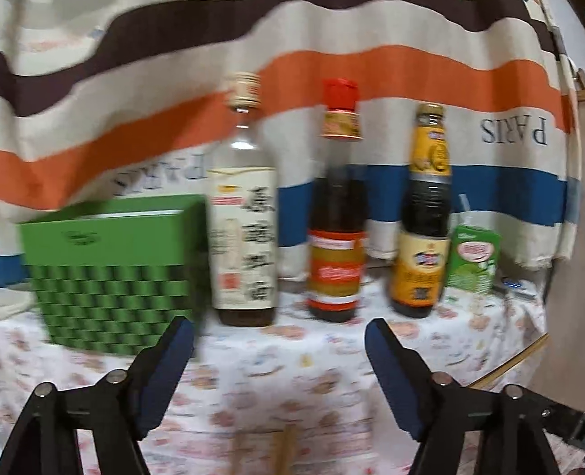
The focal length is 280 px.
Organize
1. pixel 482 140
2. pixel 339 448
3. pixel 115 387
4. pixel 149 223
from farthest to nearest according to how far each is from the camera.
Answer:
1. pixel 482 140
2. pixel 339 448
3. pixel 149 223
4. pixel 115 387

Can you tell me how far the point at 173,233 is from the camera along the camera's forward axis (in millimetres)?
190

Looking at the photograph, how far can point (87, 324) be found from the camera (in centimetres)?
19.6

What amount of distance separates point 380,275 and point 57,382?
46.9 centimetres

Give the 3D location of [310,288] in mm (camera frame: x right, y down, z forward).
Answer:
(20, 56, 302)

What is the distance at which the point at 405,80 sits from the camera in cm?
25.6

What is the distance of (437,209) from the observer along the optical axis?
10.58 inches

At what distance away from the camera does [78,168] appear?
23.0cm

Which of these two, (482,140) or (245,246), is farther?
(482,140)

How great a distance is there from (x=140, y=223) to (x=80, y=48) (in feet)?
0.909

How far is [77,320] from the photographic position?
19.3 centimetres

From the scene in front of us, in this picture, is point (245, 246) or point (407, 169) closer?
point (245, 246)

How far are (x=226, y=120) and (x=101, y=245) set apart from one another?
20.6 cm

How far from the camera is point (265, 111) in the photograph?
0.265 metres

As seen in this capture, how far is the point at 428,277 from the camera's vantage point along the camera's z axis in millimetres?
283

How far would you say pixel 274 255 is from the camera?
0.880 ft

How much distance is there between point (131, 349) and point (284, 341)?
0.149m

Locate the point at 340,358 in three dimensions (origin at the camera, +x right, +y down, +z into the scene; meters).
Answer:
(0.052, 0.128, 0.271)

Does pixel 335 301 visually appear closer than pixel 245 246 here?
No

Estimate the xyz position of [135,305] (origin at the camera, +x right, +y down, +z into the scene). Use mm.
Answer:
(-129, 56, 199)

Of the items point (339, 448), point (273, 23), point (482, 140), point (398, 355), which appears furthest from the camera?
point (482, 140)

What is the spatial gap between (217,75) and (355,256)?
0.868 feet

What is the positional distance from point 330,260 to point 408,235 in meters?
0.095
